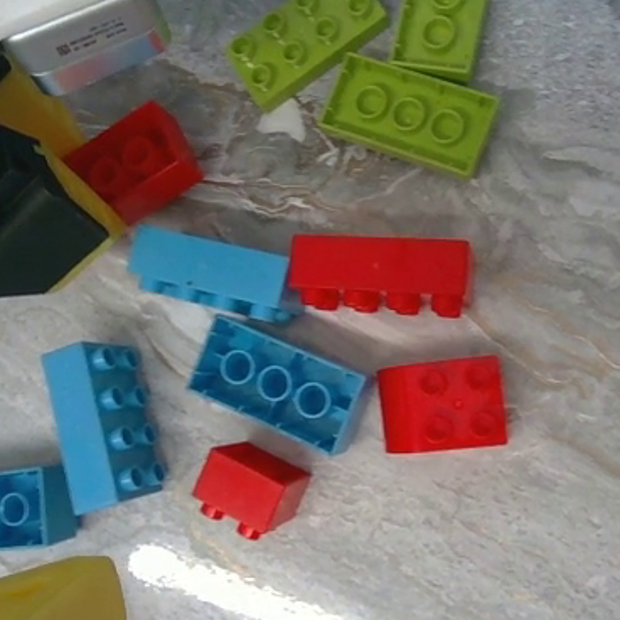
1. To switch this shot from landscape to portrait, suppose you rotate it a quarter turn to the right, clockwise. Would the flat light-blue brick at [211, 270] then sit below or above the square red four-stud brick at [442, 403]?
above
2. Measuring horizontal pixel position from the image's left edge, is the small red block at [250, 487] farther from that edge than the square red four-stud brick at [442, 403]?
no
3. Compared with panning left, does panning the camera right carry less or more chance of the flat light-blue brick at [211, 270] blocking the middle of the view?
less
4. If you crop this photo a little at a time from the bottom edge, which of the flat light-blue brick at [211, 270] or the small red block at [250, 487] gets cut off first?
the small red block
